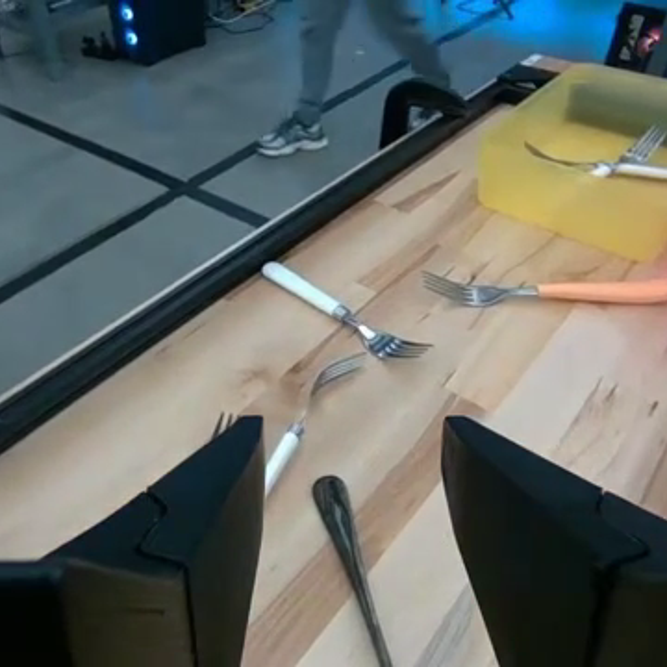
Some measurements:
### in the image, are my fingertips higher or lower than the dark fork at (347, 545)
In the image, the fingertips appear higher than the dark fork at (347, 545).

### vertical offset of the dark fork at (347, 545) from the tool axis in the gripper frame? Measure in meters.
You'd move 0.16 meters down.

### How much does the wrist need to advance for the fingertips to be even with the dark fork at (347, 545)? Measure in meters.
0.17 meters more.

